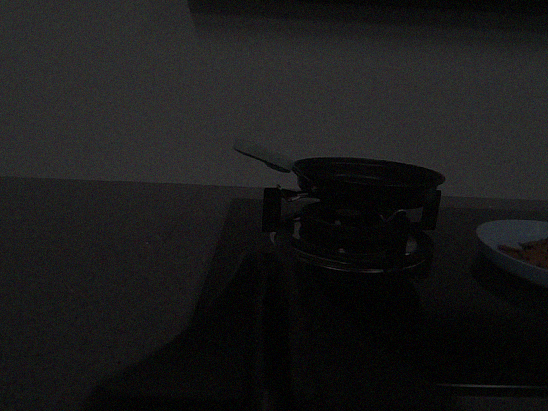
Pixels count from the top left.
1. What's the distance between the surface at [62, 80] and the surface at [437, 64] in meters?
I'd say 0.62 meters.
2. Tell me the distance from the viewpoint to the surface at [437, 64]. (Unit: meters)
It's roughly 0.70 meters from the lens.
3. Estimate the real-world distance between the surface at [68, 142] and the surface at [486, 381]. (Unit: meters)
Roughly 0.71 meters in a straight line.
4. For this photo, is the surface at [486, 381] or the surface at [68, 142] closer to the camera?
It looks like the surface at [486, 381] is nearer.
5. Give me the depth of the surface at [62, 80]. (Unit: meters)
The surface at [62, 80] sits about 0.70 meters away.
